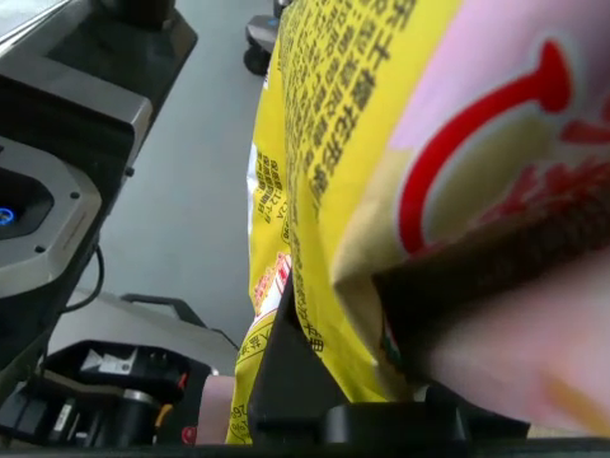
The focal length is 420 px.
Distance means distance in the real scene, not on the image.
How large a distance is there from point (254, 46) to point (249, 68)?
0.336 feet

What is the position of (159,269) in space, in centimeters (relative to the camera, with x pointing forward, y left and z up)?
(121.2, 41.4, -11.4)

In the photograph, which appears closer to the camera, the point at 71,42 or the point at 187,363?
the point at 71,42

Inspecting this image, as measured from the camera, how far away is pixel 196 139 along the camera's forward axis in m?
1.638

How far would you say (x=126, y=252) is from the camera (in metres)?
1.221

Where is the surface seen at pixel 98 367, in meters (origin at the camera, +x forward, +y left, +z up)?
(0.814, 0.394, -0.264)

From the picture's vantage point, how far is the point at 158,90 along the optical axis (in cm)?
47.5

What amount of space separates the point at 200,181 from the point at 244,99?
59.6 centimetres

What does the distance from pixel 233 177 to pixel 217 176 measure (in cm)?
5.4

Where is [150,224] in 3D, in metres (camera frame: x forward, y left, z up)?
(1.306, 0.473, 0.015)

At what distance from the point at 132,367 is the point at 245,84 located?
1.508 metres

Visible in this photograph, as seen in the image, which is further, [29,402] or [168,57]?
[29,402]

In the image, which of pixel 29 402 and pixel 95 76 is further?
pixel 29 402

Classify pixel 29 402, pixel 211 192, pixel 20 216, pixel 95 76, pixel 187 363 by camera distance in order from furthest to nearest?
pixel 211 192, pixel 187 363, pixel 29 402, pixel 95 76, pixel 20 216

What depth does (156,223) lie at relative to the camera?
4.316 ft

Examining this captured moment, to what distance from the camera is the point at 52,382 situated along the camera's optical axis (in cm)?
72.5

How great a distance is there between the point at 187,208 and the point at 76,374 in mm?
683

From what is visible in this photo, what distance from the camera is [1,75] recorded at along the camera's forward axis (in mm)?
404

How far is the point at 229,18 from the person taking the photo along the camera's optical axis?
2322mm

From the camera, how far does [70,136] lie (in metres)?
0.406

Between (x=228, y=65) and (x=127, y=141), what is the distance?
1.814m

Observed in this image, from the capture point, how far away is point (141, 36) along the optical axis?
0.501 meters

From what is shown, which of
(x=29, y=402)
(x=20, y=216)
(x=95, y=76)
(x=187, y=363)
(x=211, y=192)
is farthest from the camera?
(x=211, y=192)
